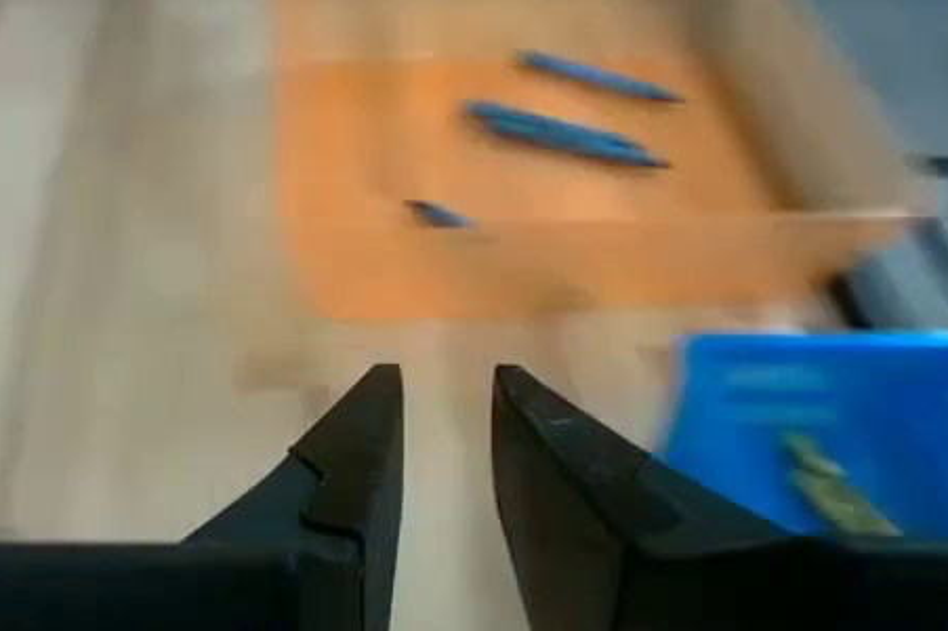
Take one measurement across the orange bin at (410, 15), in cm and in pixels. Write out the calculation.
Actual size ≈ 27.0 cm
Opposite edges: (277, 128), (876, 117)
Size in the image = √((876 - 277)² + (128 - 117)²) = 599 px
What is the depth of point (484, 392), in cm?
27.4
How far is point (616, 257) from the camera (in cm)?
26.8
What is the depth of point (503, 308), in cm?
29.1
